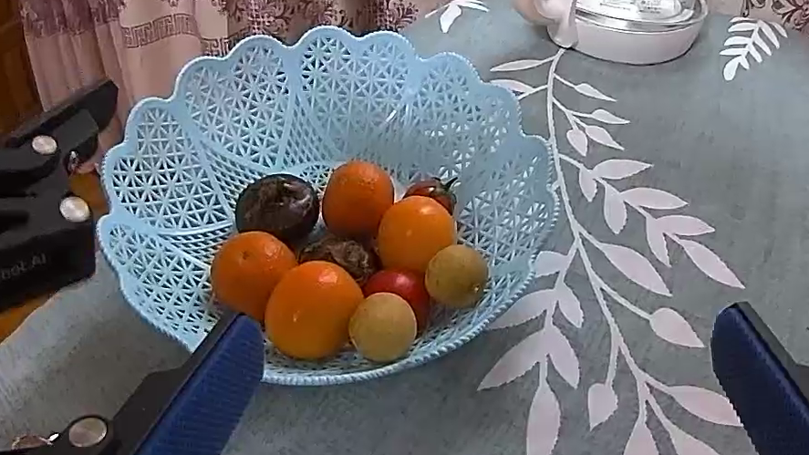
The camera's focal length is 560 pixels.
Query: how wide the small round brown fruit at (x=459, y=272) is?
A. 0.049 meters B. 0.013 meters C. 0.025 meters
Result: C
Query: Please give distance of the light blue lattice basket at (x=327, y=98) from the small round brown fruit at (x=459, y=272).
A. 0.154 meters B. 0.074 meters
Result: A
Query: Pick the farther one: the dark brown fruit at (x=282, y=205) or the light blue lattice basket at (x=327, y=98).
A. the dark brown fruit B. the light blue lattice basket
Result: B
